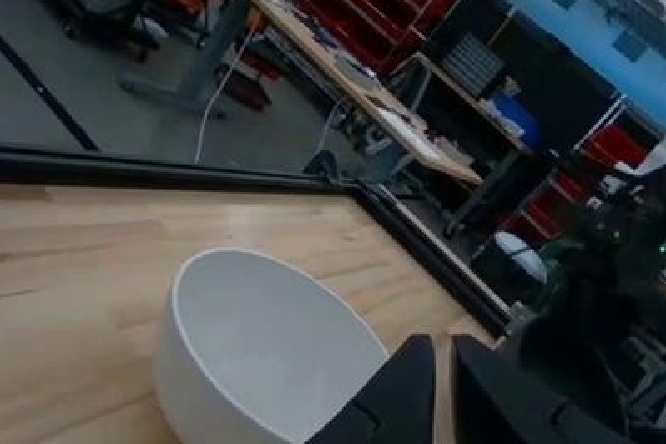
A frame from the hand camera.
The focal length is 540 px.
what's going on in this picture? a dark gripper is reaching in near a plain white bowl on a wooden table, with a cluttered workshop behind it.
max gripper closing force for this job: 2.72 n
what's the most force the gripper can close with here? the gripper can close with at most 2.72 n.
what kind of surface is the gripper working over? a light wooden tabletop
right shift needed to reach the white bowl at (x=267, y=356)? No.
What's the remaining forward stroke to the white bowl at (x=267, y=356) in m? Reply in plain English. Still 0.211 m.
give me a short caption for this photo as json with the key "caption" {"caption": "white bowl on a wooden table beside a dark gripper in a workshop"}
